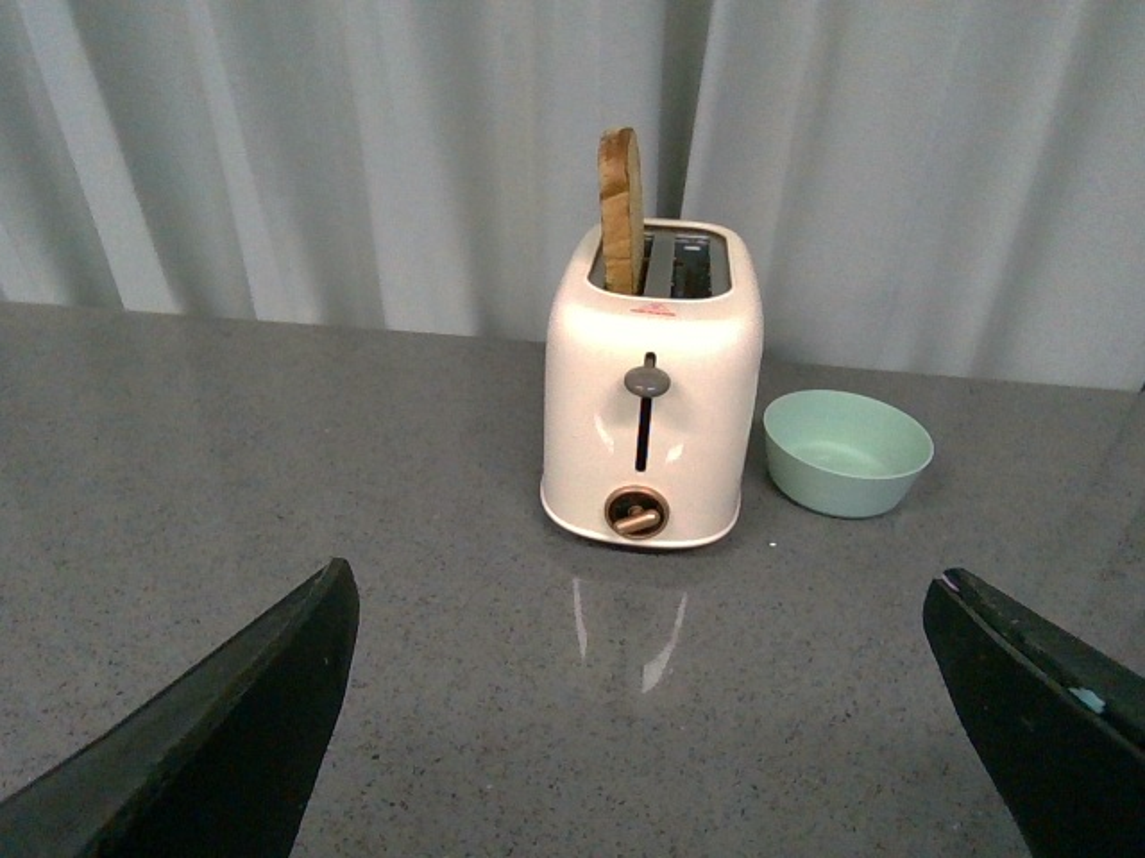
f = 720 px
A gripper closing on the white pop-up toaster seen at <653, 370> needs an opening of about 11.9cm.
